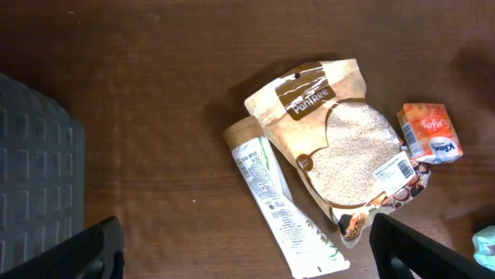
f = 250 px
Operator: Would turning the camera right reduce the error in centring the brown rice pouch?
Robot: yes
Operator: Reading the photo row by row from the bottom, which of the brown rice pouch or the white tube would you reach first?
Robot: the white tube
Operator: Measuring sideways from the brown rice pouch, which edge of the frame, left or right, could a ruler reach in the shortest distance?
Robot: right
